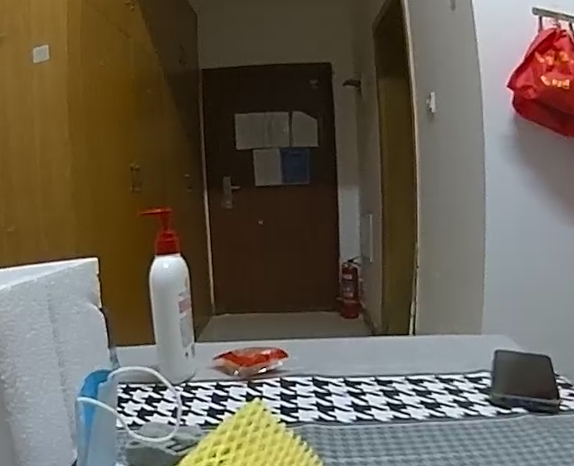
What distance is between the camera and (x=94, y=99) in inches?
69.94

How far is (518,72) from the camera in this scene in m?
1.35

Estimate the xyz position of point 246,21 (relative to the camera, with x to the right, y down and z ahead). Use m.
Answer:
(-0.296, -1.800, 4.009)

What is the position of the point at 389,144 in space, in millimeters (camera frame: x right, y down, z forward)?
(598, -542, 2958)

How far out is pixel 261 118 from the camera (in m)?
4.06

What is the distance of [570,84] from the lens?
127.3 centimetres

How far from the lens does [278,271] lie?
413.1 cm

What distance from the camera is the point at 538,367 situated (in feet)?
1.75

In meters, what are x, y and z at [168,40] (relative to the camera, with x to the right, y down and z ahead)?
(-0.702, -1.263, 3.021)

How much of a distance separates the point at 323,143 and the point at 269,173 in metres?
0.50

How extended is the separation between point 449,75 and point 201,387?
1544 mm

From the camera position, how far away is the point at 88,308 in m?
0.43

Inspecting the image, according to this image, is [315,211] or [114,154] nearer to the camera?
[114,154]

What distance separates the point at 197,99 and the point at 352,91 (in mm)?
1210

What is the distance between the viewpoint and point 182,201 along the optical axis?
10.721ft

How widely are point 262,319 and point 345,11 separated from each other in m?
2.67

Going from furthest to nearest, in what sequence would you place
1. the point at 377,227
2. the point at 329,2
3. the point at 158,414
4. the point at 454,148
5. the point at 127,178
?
the point at 329,2 > the point at 377,227 > the point at 127,178 > the point at 454,148 > the point at 158,414

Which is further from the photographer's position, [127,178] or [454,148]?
[127,178]

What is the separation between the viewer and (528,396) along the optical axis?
0.46m

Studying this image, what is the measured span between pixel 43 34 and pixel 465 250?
1.58m

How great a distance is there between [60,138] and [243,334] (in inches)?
89.66

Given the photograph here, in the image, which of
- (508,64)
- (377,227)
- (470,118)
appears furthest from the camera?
(377,227)

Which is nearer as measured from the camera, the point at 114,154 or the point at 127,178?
the point at 114,154
